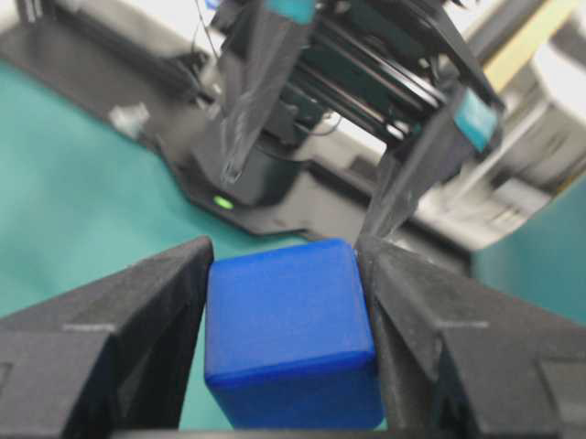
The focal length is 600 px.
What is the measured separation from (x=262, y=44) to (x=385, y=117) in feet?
0.30

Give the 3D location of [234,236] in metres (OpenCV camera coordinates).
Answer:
(-0.058, 0.008, 0.632)

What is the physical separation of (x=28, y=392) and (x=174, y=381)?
0.05 m

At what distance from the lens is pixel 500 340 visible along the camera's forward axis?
0.286 ft

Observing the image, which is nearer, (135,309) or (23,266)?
(135,309)

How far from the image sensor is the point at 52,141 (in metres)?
0.58

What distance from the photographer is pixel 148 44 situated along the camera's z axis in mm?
771

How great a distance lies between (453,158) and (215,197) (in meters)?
0.37

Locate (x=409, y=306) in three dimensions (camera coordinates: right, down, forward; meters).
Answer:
(0.022, 0.014, 0.109)

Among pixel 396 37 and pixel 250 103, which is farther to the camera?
pixel 396 37

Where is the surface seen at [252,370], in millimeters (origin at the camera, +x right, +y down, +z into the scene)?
(-8, 30, 127)

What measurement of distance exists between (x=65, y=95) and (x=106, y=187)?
11.7 cm

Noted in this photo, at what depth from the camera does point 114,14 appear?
773 millimetres

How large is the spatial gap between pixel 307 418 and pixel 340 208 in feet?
1.98

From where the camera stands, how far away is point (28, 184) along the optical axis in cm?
53.5

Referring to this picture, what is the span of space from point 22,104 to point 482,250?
22.32 inches

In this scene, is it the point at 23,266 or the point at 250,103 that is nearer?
the point at 250,103

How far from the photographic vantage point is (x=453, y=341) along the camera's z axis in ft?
0.30

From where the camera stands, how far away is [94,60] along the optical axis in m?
0.69

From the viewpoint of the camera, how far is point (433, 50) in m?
0.30

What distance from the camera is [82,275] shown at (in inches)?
20.07

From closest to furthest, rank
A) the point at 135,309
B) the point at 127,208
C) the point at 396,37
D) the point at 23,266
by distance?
1. the point at 135,309
2. the point at 396,37
3. the point at 23,266
4. the point at 127,208

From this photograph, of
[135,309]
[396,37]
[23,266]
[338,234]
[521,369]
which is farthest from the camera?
[338,234]
